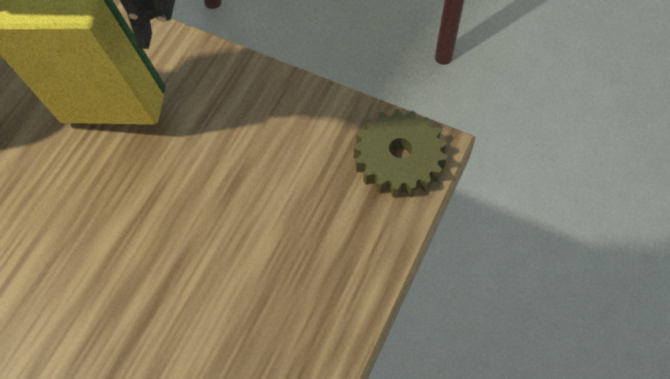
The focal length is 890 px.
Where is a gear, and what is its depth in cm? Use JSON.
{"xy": [395, 168], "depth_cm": 55.2}
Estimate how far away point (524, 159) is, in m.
1.287
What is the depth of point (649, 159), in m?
1.289
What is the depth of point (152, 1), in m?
0.462
